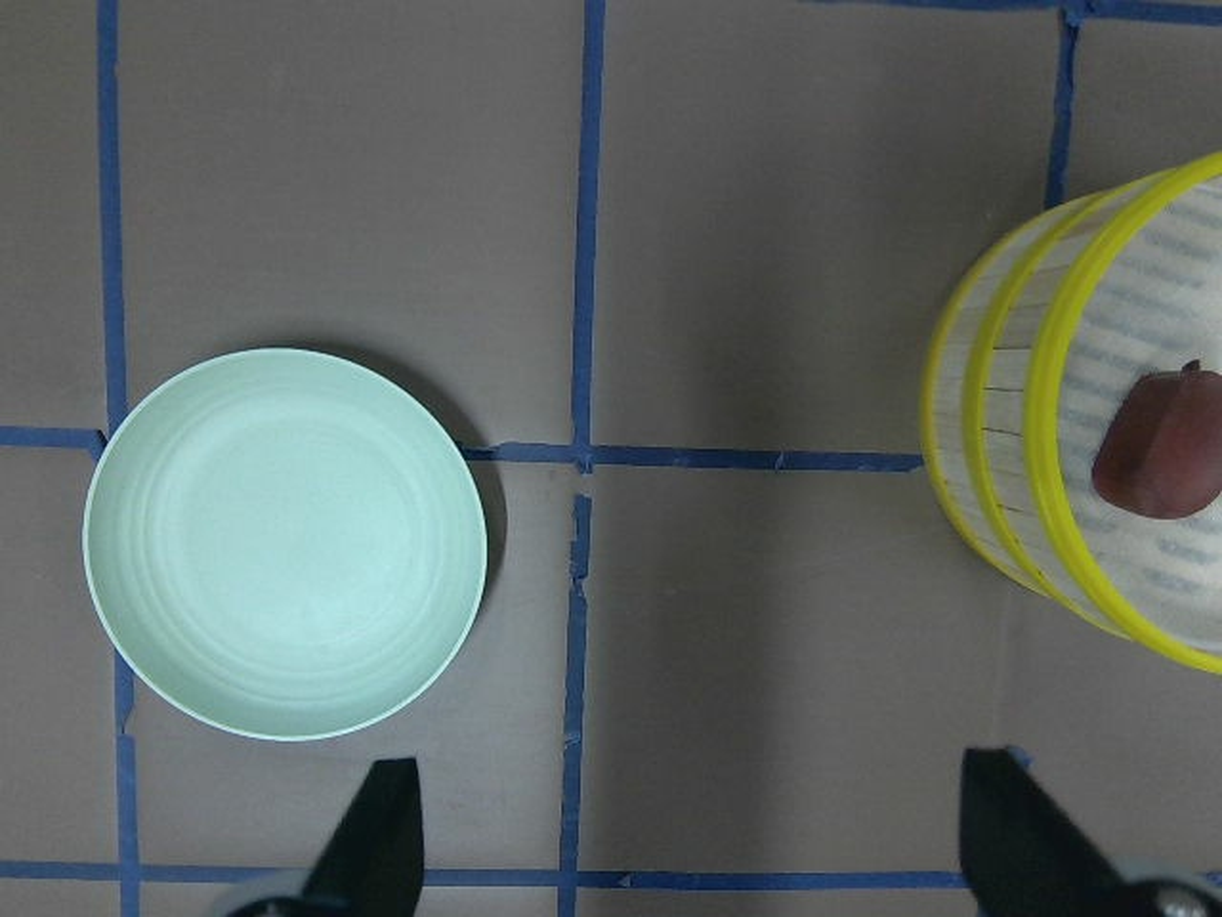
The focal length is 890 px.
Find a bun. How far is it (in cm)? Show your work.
Position in the image: (1161, 440)
Opposite edges: (1157, 373), (1157, 518)
Span in pixels = 518 - 373 = 145 px
True span ≈ 6.1 cm
Distance from the camera = focal length * true span / span in pixels = 890 * 6.1 / 145 = 37.4 cm
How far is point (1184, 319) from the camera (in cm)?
38.6
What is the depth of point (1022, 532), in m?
0.396
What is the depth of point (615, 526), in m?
0.489
